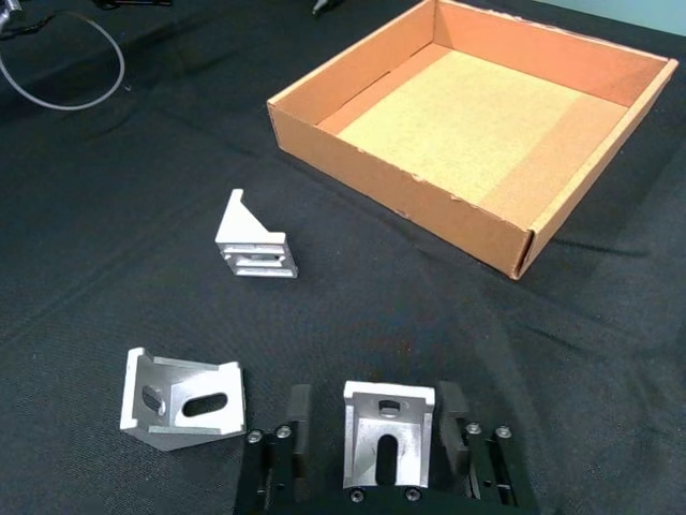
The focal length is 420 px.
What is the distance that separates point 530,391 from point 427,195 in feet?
0.377

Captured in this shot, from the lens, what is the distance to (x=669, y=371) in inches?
7.94

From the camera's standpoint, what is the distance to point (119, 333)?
9.38 inches

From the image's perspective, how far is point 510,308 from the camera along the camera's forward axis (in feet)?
0.748

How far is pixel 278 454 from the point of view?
12.8 cm

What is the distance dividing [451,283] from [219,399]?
0.455ft

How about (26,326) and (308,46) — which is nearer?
(26,326)

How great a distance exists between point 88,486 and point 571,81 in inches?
16.37

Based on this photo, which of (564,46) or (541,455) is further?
(564,46)

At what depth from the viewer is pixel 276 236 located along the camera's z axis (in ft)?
0.736

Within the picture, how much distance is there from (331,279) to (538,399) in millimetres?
124

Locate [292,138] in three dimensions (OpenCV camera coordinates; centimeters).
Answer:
(-3.6, -8.6, 30.4)

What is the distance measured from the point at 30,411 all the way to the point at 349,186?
0.223 m

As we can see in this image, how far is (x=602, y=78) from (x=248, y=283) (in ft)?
1.007

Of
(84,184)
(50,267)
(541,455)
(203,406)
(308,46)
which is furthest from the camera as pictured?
(308,46)

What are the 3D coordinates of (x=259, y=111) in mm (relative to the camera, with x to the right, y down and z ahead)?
(-70, -125, 358)

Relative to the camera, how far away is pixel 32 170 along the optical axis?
1.097 feet

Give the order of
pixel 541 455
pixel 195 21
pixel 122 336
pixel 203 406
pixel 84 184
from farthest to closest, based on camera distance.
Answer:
pixel 195 21 > pixel 84 184 > pixel 122 336 > pixel 203 406 > pixel 541 455

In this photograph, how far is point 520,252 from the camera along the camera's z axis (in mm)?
221

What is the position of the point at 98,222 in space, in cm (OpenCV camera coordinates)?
(-17.1, -2.5, 29.4)

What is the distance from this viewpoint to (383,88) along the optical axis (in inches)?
14.16

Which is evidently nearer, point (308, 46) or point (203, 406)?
point (203, 406)

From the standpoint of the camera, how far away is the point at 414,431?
7.05 inches
